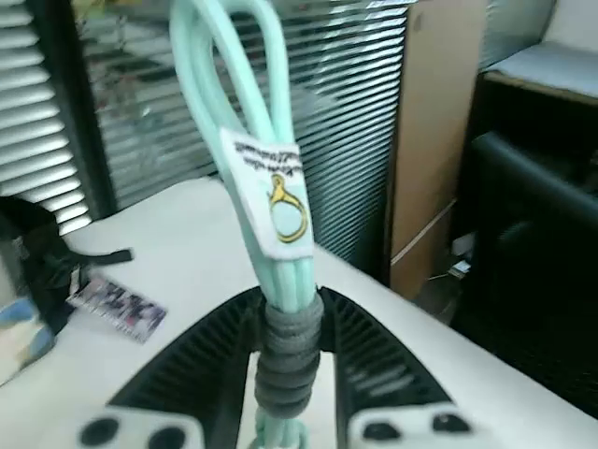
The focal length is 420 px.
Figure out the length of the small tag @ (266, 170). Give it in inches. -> About 1.2 in.
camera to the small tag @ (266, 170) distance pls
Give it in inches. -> About 4.3 in.
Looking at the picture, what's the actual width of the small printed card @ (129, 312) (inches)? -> About 1.6 in.
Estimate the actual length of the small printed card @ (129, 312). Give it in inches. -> About 3.7 in.
